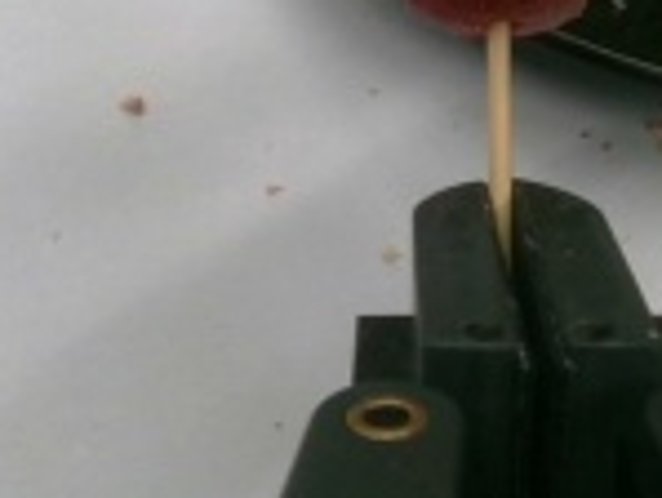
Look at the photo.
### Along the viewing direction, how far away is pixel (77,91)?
Approximately 7.2 inches

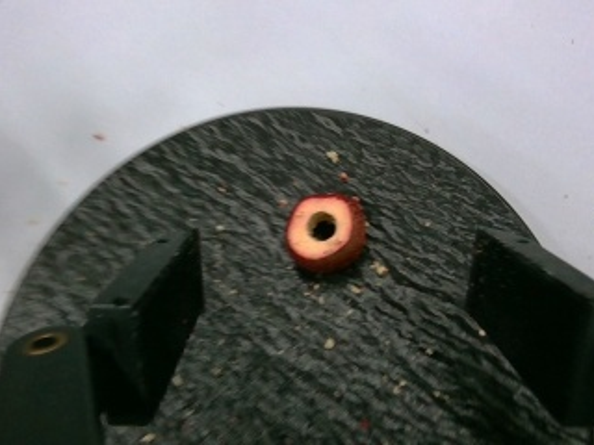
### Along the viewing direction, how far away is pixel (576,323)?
Approximately 2.7 inches

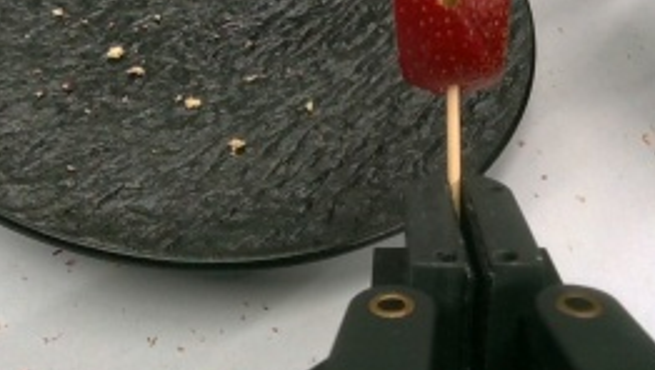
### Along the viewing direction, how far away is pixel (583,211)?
Approximately 7.1 inches

